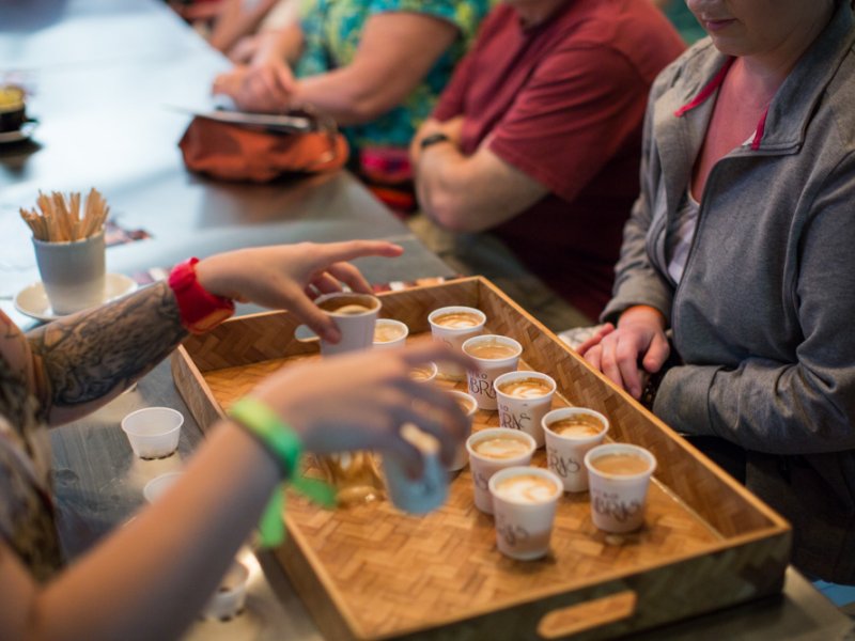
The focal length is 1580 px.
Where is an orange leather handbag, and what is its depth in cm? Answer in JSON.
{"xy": [262, 145], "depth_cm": 216.3}
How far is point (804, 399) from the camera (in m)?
1.52
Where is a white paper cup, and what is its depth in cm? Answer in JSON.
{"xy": [525, 511], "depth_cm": 127.6}
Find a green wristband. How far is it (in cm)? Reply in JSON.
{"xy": [288, 462], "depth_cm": 113.7}
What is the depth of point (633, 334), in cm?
170.1
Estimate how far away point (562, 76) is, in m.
2.03
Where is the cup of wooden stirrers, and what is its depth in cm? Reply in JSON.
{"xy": [70, 248], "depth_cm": 166.0}
